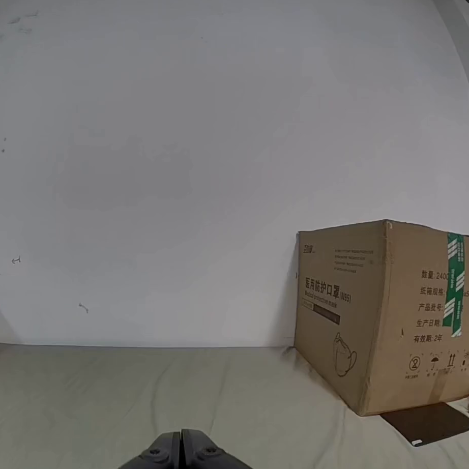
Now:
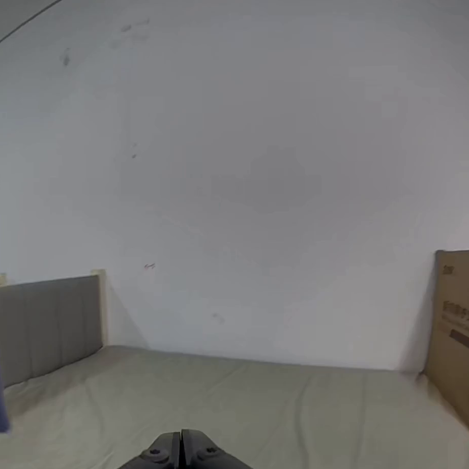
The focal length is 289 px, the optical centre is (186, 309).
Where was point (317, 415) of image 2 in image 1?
[173, 394]
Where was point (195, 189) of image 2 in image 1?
[59, 182]
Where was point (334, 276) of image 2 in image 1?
[194, 260]
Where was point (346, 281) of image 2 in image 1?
[206, 264]
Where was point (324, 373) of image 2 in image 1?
[189, 354]
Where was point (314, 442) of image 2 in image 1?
[167, 419]
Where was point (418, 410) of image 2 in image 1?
[282, 382]
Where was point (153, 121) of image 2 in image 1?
[26, 114]
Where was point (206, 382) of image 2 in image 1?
[71, 371]
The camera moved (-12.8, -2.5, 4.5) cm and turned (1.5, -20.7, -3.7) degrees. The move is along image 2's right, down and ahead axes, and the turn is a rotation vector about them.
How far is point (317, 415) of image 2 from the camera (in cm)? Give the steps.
In image 1: (173, 394)
Lens distortion: too large to triangulate
Depth by eye ≈ 71.0 cm
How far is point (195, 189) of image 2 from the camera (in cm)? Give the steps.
In image 1: (59, 182)
Lens distortion: too large to triangulate
Depth by eye ≈ 119.2 cm
